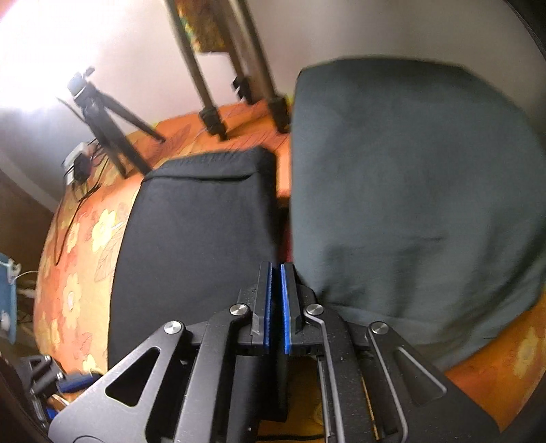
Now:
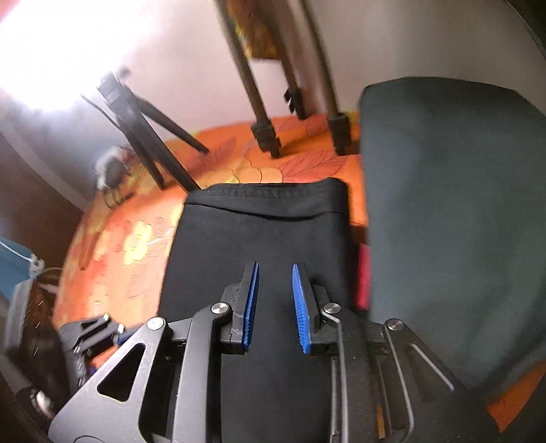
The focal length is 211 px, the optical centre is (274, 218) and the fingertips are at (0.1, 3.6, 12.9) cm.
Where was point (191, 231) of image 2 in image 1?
[147, 206]
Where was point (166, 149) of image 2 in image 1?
[128, 140]
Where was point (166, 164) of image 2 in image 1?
[128, 154]
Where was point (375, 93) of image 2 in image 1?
[306, 74]
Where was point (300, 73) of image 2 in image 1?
[247, 63]
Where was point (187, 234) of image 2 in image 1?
[144, 210]
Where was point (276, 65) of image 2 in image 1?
[223, 57]
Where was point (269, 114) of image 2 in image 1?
[216, 101]
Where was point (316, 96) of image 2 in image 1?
[260, 83]
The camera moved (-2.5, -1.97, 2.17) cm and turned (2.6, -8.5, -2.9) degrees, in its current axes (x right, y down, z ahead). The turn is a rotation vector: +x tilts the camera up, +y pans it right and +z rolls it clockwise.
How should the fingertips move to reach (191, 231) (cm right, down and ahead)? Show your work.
In image 1: (147, 206)
Lens distortion: too large to triangulate
Depth by eye ≈ 17.7 cm
Right of the camera ≈ -7.4 cm
Down from the camera ≈ 1.1 cm
Offset = (right, down, depth) - fingertips = (-7.4, 1.1, 17.7) - (0.1, 3.6, 12.9) = (-7.5, -2.5, 4.8) cm
Between the fingers? no
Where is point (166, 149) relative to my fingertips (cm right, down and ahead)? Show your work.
In image 1: (128, 140)
Lens distortion: too large to triangulate
Depth by eye ≈ 19.8 cm
Right of the camera ≈ -11.7 cm
Down from the camera ≈ -7.5 cm
Offset = (right, down, depth) - fingertips = (-11.7, -7.5, 19.8) - (0.1, 3.6, 12.9) = (-11.8, -11.1, 6.9) cm
Between the fingers? no
